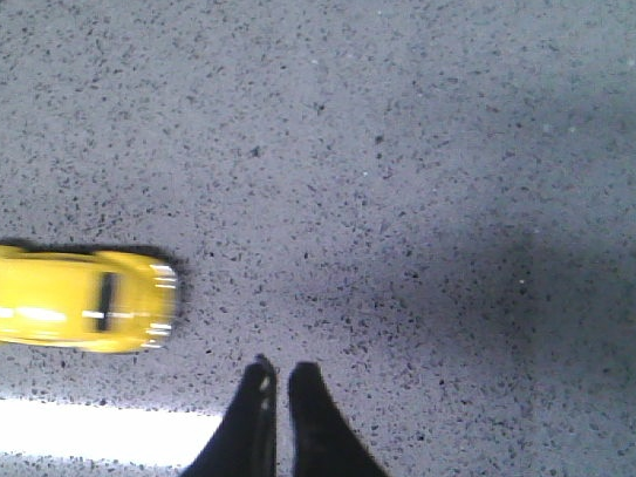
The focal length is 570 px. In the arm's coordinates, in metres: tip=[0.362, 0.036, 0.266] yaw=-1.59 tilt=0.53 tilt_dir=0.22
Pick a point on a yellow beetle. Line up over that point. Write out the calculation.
Yellow beetle: pixel (100, 301)
Going straight down, the gripper lands at: (320, 366)
Error right in the image: about -0.091 m
Error up in the image: about 0.031 m
Image right, in the arm's axes = (cos(yaw), sin(yaw)) = (cos(-1.59), sin(-1.59)) = (-0.019, -1.000)
Image up, in the arm's axes = (-sin(yaw), cos(yaw)) = (1.000, -0.019)
Move = error right * image right + error up * image up = -0.091 * (-0.019, -1.000) + 0.031 * (1.000, -0.019) = (0.033, 0.090) m
Goal = tip + move = (0.362, 0.036) + (0.033, 0.090) = (0.395, 0.126) m
Distance to move = sqrt(0.033^2 + 0.090^2) = 0.096 m
Lined up before the move (within 0.02 m)? 0.096 >= 0.02, so no
